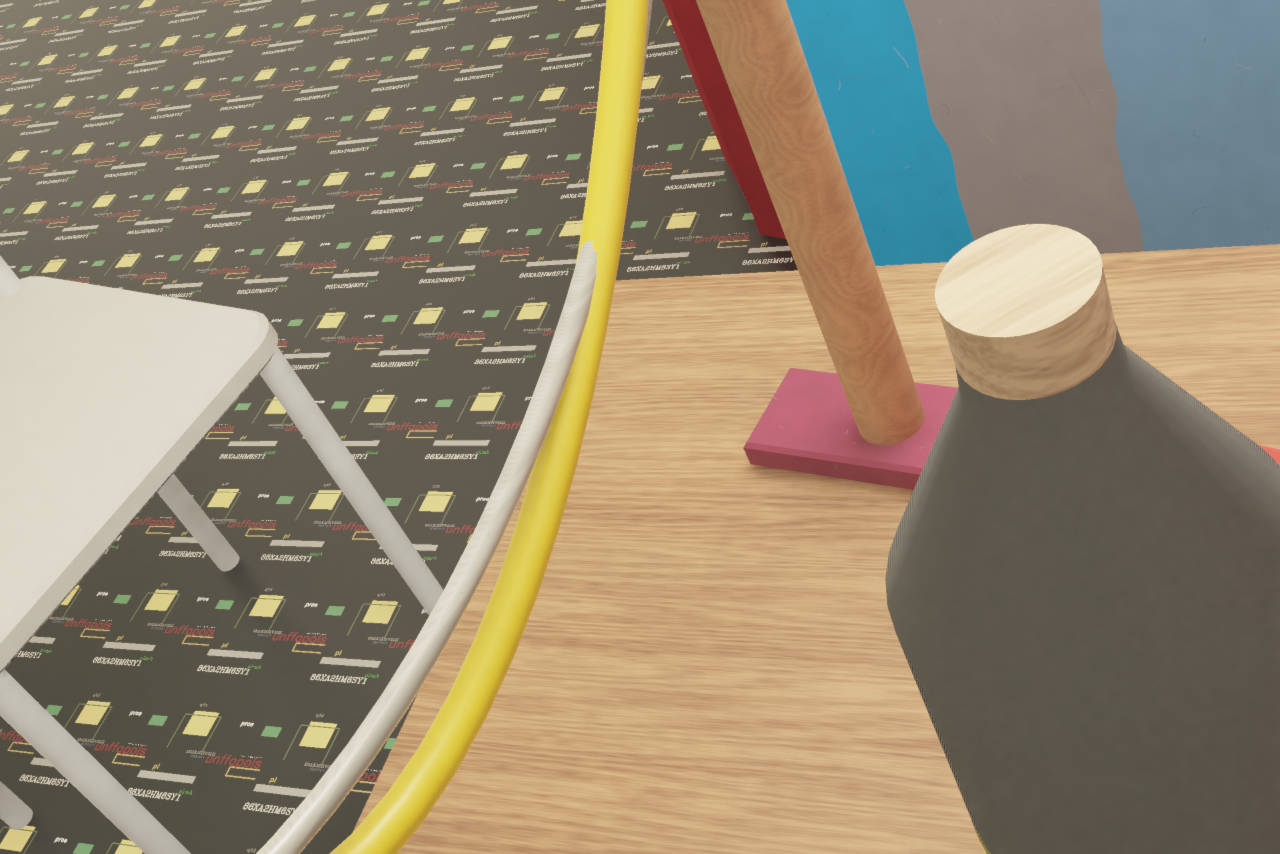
<question>How far does the camera sit from the surface at [734, 263]?</question>
<answer>Roughly 2.11 metres.</answer>
<question>If you measured from the camera, would the surface at [281, 622] or the surface at [1170, 605] be closer?</question>
<answer>the surface at [1170, 605]</answer>
<question>how far is it the surface at [281, 622] to the surface at [188, 117]</question>
<answer>Best guess: 1.35 metres.</answer>
<question>How much distance separates the camera from the surface at [214, 546]?</question>
<answer>Looks like 2.01 metres.</answer>
